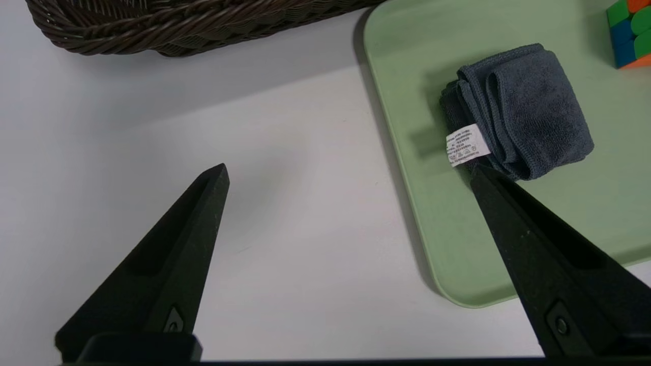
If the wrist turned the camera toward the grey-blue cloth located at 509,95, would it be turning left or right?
Right
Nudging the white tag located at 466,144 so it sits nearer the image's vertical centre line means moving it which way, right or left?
Left
